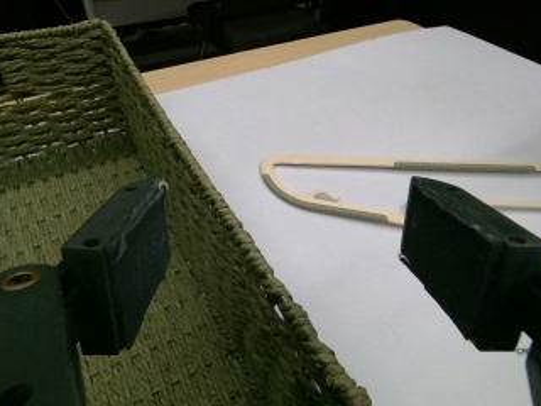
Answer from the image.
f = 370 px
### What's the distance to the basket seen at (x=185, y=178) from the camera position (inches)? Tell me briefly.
8.0 inches from the camera.

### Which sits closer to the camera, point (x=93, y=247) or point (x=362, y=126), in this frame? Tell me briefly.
Closer: point (x=93, y=247)

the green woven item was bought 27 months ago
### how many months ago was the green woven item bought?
27 months ago

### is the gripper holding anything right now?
no, nothing between its jaws

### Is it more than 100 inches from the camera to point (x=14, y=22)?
no

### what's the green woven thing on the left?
a basket

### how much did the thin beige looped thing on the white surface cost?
can't tell from the photo

